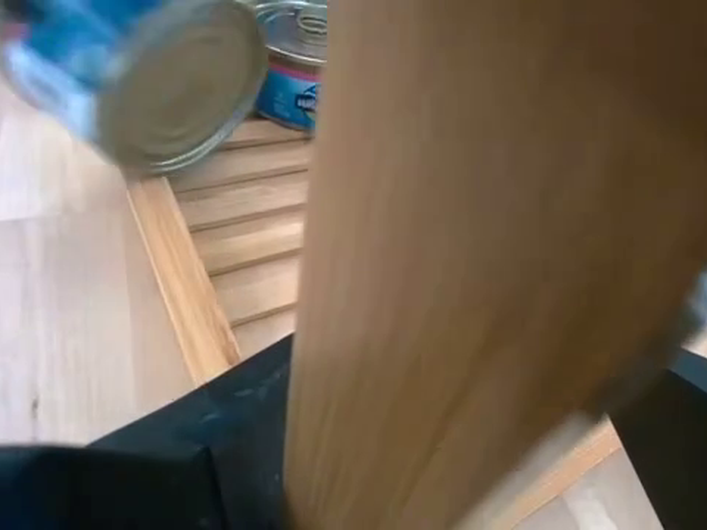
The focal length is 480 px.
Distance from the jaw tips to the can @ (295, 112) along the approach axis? 164mm
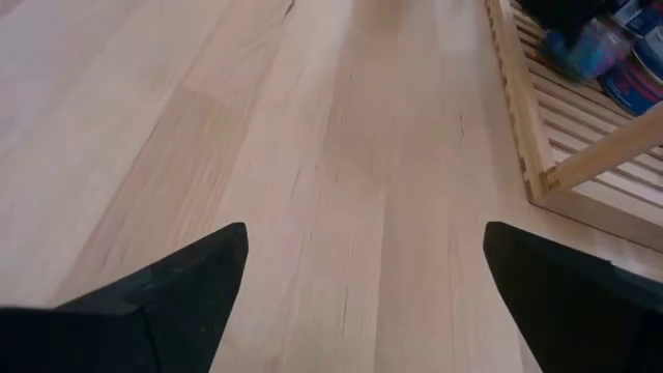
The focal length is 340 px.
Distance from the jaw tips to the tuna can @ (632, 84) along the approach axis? 298mm
